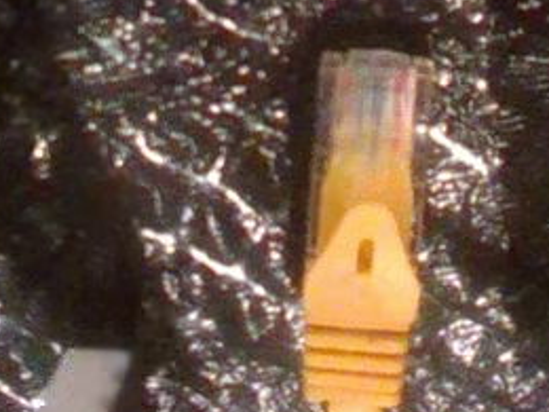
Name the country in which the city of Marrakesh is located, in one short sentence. Marrakesh is located in Morocco.
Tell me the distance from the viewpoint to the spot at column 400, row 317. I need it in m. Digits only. 0.13
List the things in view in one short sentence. In view are a yellow-orange network cable connector with a clear plastic tip, a crinkled shiny surface, and part of a pale grey object at the lower left.
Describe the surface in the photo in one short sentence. The surface is dark, shiny and crinkled, with many bright glints.
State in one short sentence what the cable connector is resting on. The cable connector is resting on a dark, crinkled, shiny surface.
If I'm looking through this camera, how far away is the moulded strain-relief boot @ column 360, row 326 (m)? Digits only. 0.13
